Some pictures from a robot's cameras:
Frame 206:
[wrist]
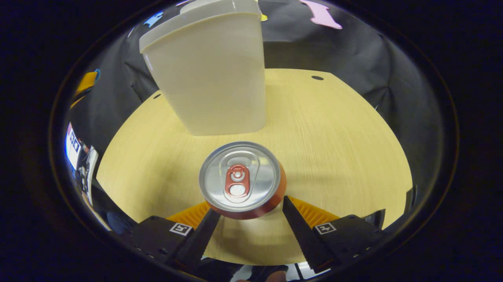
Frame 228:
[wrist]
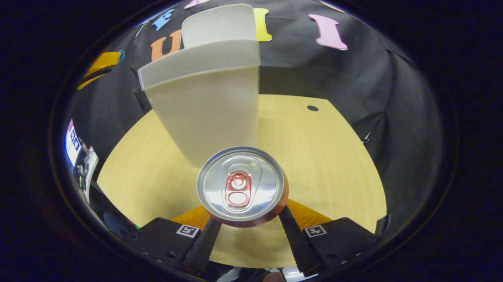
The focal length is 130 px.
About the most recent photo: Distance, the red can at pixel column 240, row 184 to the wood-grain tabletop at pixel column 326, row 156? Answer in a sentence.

It's about 0.312 metres.

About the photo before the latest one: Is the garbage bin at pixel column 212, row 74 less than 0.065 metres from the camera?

No

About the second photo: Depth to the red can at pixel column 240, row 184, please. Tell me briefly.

0.090 metres from the camera.

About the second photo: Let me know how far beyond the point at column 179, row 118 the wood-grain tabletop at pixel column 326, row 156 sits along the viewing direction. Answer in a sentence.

My estimate is 0.132 metres.

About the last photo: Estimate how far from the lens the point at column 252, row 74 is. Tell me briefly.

0.146 metres, roughly.

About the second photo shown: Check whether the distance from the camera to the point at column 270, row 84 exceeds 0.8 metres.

No

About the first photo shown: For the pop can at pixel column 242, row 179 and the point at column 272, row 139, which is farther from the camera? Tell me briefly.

The point at column 272, row 139, by depth.

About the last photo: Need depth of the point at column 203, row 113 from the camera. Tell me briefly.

0.178 metres.

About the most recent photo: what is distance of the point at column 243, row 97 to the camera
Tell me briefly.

0.170 metres or so.

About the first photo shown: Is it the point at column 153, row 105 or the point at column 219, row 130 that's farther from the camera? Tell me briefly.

Probably the point at column 153, row 105.

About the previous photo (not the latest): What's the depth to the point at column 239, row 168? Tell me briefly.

Maybe 0.097 metres.

